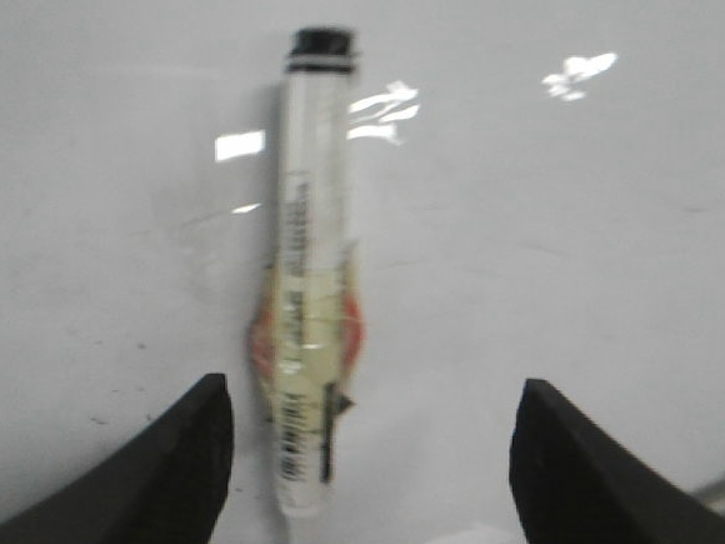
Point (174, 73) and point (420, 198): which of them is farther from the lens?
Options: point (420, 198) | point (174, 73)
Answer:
point (420, 198)
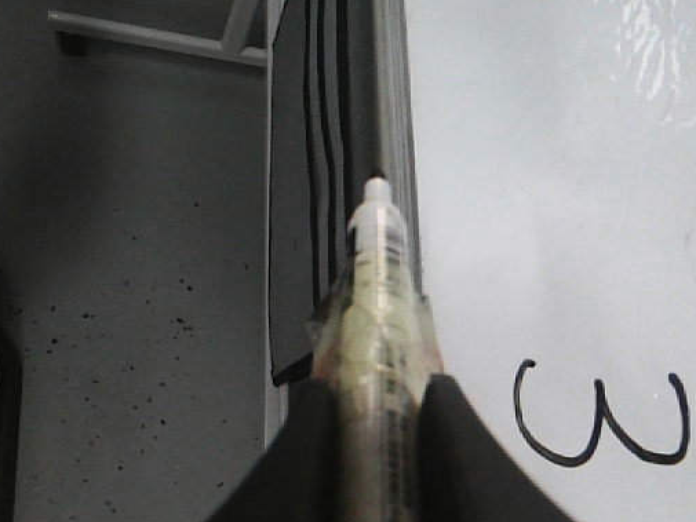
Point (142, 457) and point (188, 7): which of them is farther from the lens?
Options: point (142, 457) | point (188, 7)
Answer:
point (188, 7)
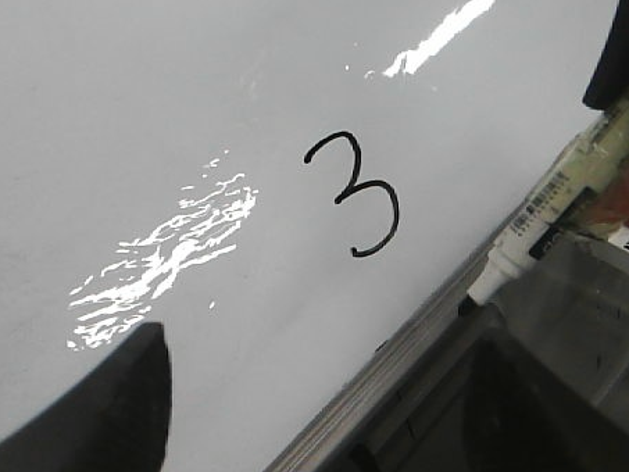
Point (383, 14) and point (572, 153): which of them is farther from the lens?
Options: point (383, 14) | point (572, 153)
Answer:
point (383, 14)
